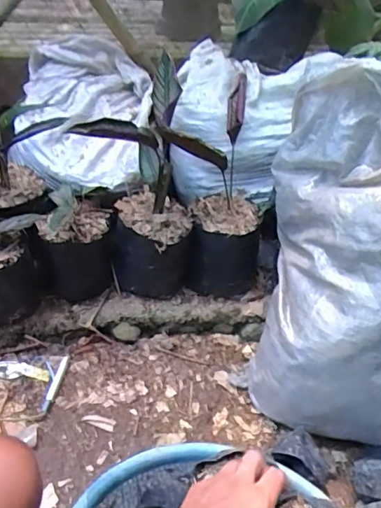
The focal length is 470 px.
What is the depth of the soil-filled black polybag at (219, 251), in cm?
101.7
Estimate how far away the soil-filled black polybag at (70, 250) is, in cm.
97.8
